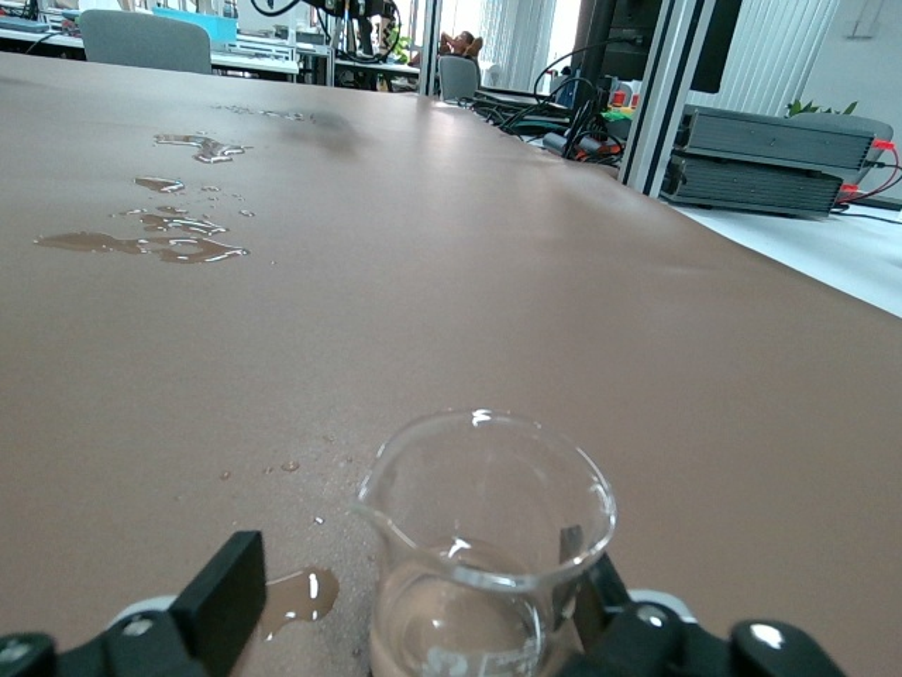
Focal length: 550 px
the small puddle sideways distance from gripper (cm; count right as positive)	-3
the pouring lip left-right relation to gripper	left
range to the pouring lip (cm)	18
